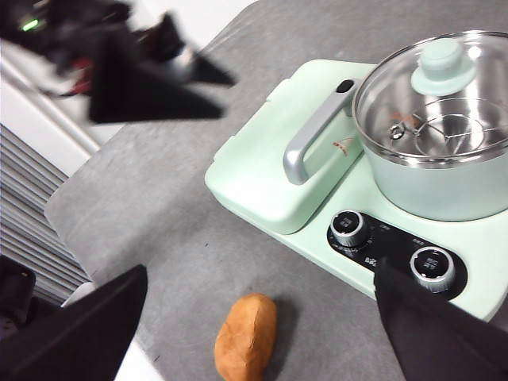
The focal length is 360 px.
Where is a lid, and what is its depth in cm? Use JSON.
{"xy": [431, 105], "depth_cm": 35.7}
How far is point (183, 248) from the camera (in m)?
0.542
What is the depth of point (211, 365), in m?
0.410
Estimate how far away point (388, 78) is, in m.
0.351
